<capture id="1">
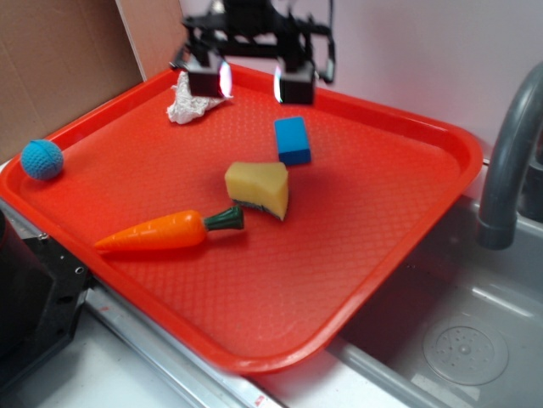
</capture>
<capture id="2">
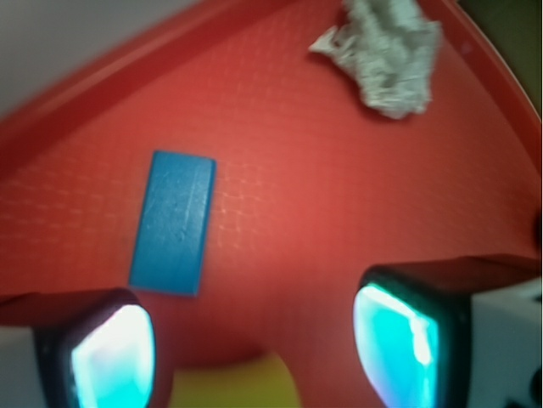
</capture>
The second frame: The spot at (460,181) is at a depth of 0.173 meters.
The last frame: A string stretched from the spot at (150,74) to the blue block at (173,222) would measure 0.081 meters.
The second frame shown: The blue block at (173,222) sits 0.126 meters from the camera.
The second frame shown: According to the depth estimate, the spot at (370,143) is 0.164 meters from the camera.
